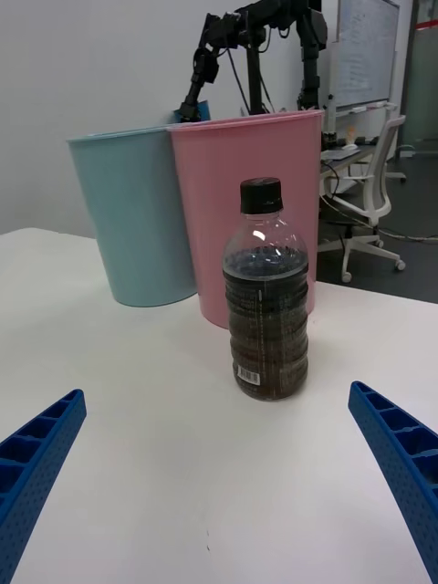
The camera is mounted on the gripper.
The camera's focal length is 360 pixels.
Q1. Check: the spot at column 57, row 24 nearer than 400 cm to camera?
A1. Yes.

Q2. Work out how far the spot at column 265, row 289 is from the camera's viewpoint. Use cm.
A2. 26.5

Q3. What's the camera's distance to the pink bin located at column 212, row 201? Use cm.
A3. 35.3

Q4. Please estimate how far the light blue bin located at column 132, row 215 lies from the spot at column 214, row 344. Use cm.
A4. 18.4

